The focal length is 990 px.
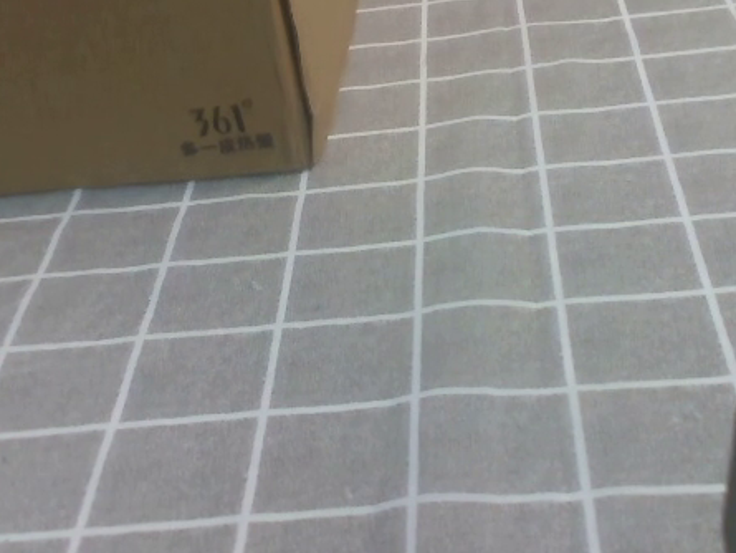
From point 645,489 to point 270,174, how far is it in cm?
20.9

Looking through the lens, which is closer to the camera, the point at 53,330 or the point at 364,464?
the point at 364,464

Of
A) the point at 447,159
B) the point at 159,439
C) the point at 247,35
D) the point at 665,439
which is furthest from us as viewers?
the point at 447,159

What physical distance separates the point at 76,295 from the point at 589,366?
0.188m

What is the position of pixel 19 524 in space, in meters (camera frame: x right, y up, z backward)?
(-0.100, -0.071, -0.294)

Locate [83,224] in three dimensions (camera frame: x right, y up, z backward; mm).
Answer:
(-113, 21, -405)

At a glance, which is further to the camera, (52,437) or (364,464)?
(52,437)

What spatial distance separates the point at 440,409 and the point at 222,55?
162 millimetres

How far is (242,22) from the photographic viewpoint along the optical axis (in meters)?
0.364

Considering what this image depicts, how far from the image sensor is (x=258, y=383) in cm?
32.1

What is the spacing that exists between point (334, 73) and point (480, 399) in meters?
0.194

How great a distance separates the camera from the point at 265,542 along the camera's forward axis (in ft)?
0.899

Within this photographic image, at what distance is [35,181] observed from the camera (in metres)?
0.422

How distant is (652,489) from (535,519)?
3.3cm

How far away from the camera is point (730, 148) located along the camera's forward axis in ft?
1.242

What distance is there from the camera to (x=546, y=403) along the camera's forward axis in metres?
0.295

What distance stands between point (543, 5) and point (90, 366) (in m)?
0.284

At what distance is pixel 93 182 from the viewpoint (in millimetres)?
421

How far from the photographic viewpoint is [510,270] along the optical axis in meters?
0.343

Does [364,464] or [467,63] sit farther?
[467,63]

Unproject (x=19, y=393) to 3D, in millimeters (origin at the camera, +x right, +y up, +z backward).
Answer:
(-114, -38, -335)

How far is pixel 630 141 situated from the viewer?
39.1 cm

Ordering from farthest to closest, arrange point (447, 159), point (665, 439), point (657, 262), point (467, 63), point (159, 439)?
point (467, 63)
point (447, 159)
point (657, 262)
point (159, 439)
point (665, 439)
